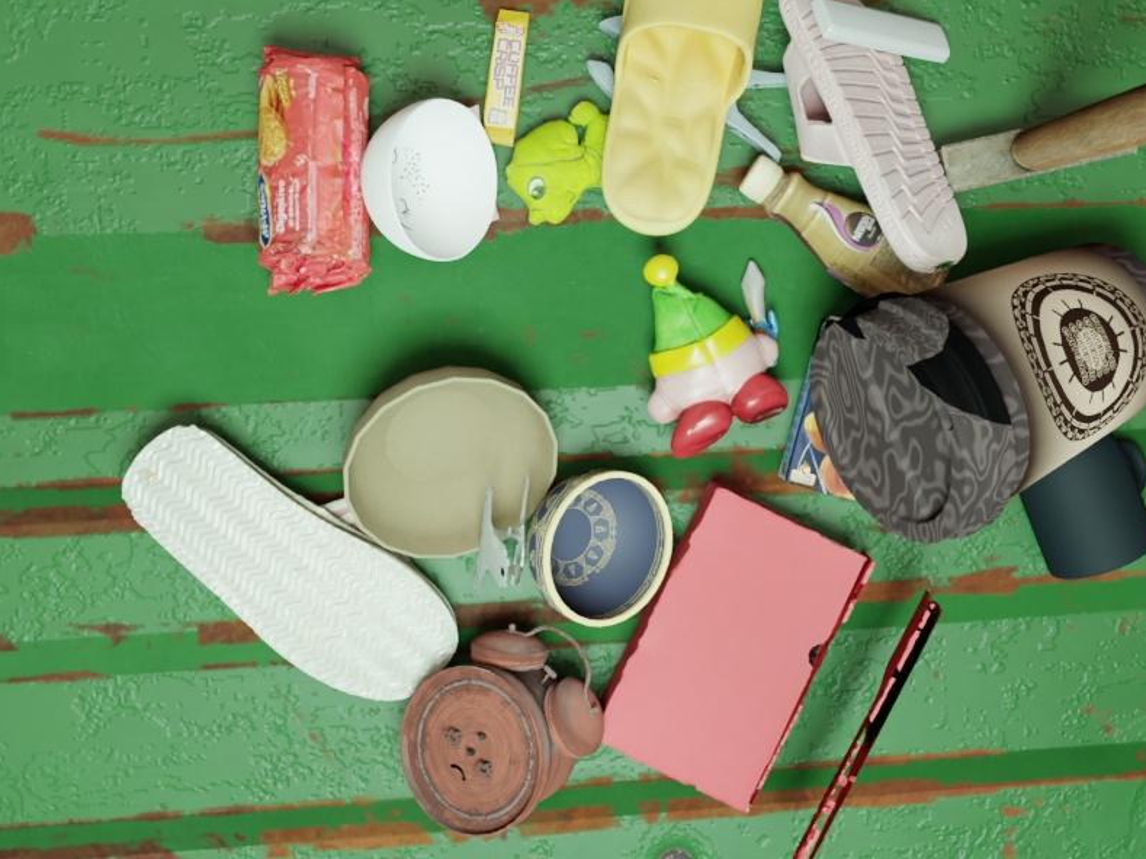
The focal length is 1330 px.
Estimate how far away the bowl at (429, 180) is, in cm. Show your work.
Opposite edges: (431, 98), (431, 261)
Real size ≈ 11.6 cm
Size in the image = 261 - 98 = 163 px
Distance = focal length * real size / size in the image = 1330 * 11.6 / 163 = 94.7 cm
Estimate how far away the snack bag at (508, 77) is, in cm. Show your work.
Opposite edges: (512, 10), (496, 144)
Real size ≈ 10.0 cm
Size in the image = sqrt((512 - 496)^2 + (144 - 10)^2) = 135 px
Distance = focal length * real size / size in the image = 1330 * 10.0 / 135 = 98.5 cm
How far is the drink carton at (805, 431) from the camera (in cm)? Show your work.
Opposite edges: (807, 369), (852, 500)
Real size ≈ 10.6 cm
Size in the image = sqrt((852 - 807)^2 + (500 - 369)^2) = 139 px
Distance = focal length * real size / size in the image = 1330 * 10.6 / 139 = 101.4 cm
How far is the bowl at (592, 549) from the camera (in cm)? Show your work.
Opposite edges: (600, 471), (600, 627)
Real size ≈ 11.4 cm
Size in the image = 627 - 471 = 156 px
Distance = focal length * real size / size in the image = 1330 * 11.4 / 156 = 97.2 cm
